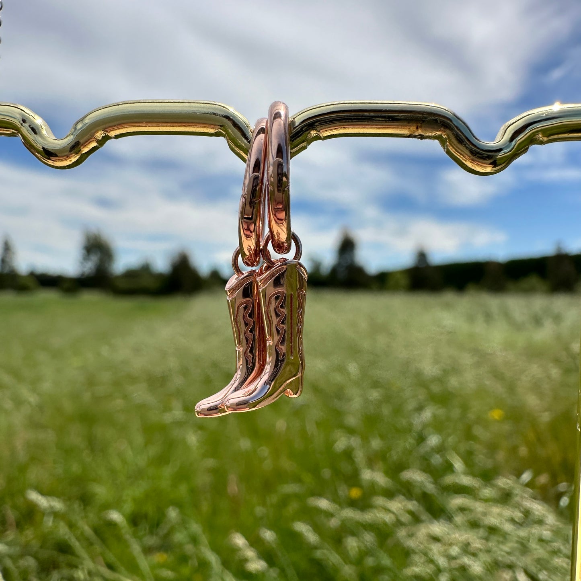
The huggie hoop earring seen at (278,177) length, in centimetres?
1.4cm.
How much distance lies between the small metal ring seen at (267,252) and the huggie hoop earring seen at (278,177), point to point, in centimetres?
0.7cm.
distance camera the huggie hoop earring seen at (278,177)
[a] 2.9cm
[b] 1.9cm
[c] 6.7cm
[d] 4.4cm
[c] 6.7cm
